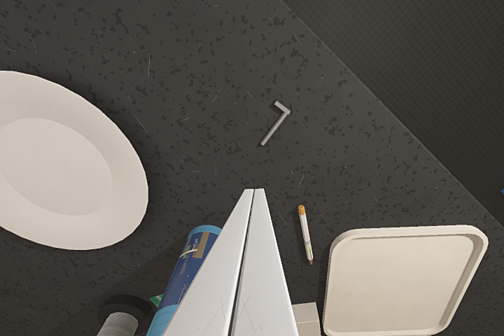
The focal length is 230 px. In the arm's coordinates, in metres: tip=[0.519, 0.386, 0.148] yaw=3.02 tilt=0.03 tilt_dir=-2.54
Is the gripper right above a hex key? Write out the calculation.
Hex key: at (277, 123)
Where the gripper would land: (260, 119)
Offset right in the image ≈ 0.020 m
Offset up in the image ≈ -0.005 m
Image right, in the arm's axes = (cos(yaw), sin(yaw)) = (cos(3.02), sin(3.02)) = (-0.993, 0.121)
Image up, in the arm's axes = (-sin(yaw), cos(yaw)) = (-0.121, -0.993)
Move = offset right · image right + offset up · image up = 0.020 · (-0.993, 0.121) + (-0.005) · (-0.121, -0.993) = (-0.019, 0.007) m
Goal = tip + move = (0.519, 0.386) + (-0.019, 0.007) = (0.500, 0.393) m
Distance to move = √((-0.019)² + 0.007²) = 0.02025 m
Lined up (within 0.02 m)? 0.02025 ≥ 0.02, so no
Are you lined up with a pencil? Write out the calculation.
Pencil: at (305, 233)
Where the gripper would land: (260, 119)
Offset right in the image ≈ 0.058 m
Offset up in the image ≈ -0.170 m
Image right, in the arm's axes = (cos(yaw), sin(yaw)) = (cos(3.02), sin(3.02)) = (-0.993, 0.121)
Image up, in the arm's axes = (-sin(yaw), cos(yaw)) = (-0.121, -0.993)
Move = offset right · image right + offset up · image up = 0.058 · (-0.993, 0.121) + (-0.170) · (-0.121, -0.993) = (-0.037, 0.176) m
Goal = tip + move = (0.519, 0.386) + (-0.037, 0.176) = (0.482, 0.562) m
Distance to move = √((-0.037)² + 0.176²) = 0.180 m
Lined up (within 0.02 m)? 0.180 ≥ 0.02, so no
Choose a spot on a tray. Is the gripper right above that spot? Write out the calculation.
Tray: at (399, 279)
Where the gripper would land: (260, 119)
Offset right in the image ≈ 0.222 m
Offset up in the image ≈ -0.285 m
Image right, in the arm's axes = (cos(yaw), sin(yaw)) = (cos(3.02), sin(3.02)) = (-0.993, 0.121)
Image up, in the arm's axes = (-sin(yaw), cos(yaw)) = (-0.121, -0.993)
Move = offset right · image right + offset up · image up = 0.222 · (-0.993, 0.121) + (-0.285) · (-0.121, -0.993) = (-0.186, 0.310) m
Goal = tip + move = (0.519, 0.386) + (-0.186, 0.310) = (0.333, 0.696) m
Distance to move = √((-0.186)² + 0.310²) = 0.362 m
Lined up (within 0.02 m)? 0.362 ≥ 0.02, so no
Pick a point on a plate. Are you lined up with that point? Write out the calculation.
Plate: at (51, 164)
Where the gripper would land: (260, 119)
Offset right in the image ≈ -0.265 m
Offset up in the image ≈ -0.047 m
Image right, in the arm's axes = (cos(yaw), sin(yaw)) = (cos(3.02), sin(3.02)) = (-0.993, 0.121)
Image up, in the arm's axes = (-sin(yaw), cos(yaw)) = (-0.121, -0.993)
Move = offset right · image right + offset up · image up = -0.265 · (-0.993, 0.121) + (-0.047) · (-0.121, -0.993) = (0.269, 0.015) m
Goal = tip + move = (0.519, 0.386) + (0.269, 0.015) = (0.788, 0.401) m
Distance to move = √(0.269² + 0.015²) = 0.269 m
Lined up (within 0.02 m)? 0.269 ≥ 0.02, so no
